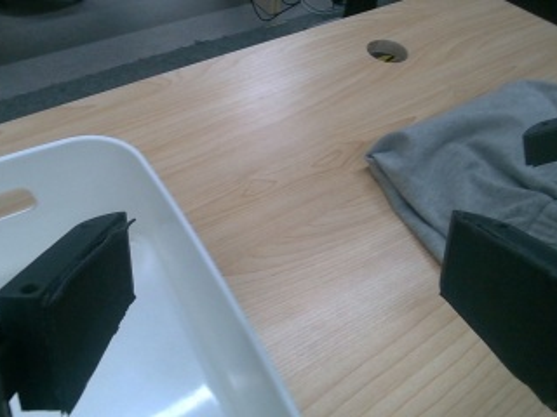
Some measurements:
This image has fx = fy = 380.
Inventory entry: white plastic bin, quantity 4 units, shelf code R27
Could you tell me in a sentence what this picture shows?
A robot or hand-held gripper's dark jaws are over a wooden-looking table with a white plastic bin and a piece of grey fabric on it.
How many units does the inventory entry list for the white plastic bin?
4 units
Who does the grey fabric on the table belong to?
The photo can't tell me who owns it.
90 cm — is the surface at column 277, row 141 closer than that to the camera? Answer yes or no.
Yes
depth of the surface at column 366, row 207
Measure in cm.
Roughly 31.7 cm
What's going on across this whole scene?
A light wood-grain table fills most of the view, with a white plastic container on the left and a crumpled grey cloth on the right. Dark gripper fingers reach in from both sides. Beyond the table there is a grey floor with some cables at the top.
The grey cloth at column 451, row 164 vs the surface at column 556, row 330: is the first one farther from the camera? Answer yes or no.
Yes
